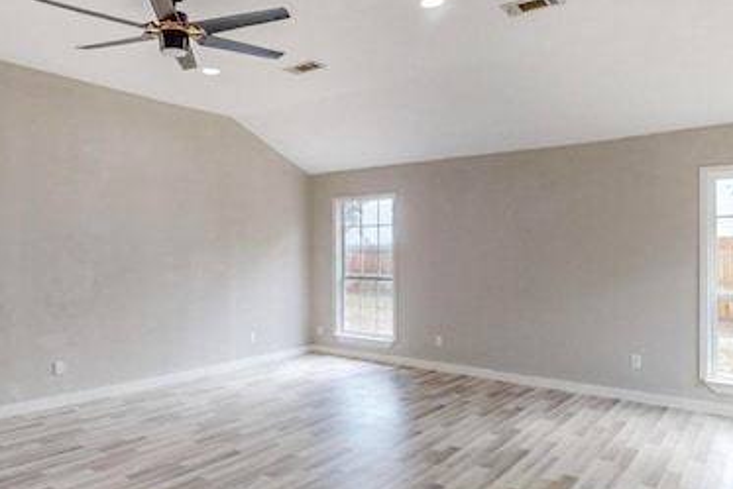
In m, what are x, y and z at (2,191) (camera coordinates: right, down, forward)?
(-3.11, -0.46, 4.96)

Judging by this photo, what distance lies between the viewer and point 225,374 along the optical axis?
21.3 feet

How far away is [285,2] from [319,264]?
4679 mm

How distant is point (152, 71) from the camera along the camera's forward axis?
5075 mm

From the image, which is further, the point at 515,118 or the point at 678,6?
the point at 515,118

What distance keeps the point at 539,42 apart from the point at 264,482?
349 cm

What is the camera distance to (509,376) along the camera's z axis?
6044mm

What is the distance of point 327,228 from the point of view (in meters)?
7.73

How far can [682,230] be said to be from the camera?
194 inches

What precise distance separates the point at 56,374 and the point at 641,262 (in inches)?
217

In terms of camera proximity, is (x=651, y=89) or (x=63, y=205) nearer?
(x=651, y=89)

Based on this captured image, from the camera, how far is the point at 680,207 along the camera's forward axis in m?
4.94

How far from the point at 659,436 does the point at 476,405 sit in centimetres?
155

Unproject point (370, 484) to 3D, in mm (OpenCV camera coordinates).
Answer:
(33, 1479, 3460)

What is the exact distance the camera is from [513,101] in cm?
498

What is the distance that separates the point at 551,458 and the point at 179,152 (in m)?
4.78

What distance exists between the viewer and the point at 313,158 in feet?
24.0

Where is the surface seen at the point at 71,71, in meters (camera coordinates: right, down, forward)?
(-2.62, -1.54, 5.12)

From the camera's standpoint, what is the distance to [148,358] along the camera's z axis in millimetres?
5917

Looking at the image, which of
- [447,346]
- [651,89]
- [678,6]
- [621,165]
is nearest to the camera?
[678,6]

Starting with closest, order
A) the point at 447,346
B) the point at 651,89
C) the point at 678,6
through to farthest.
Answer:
the point at 678,6 < the point at 651,89 < the point at 447,346

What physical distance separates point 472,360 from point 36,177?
475cm

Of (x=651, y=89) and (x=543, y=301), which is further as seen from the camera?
(x=543, y=301)
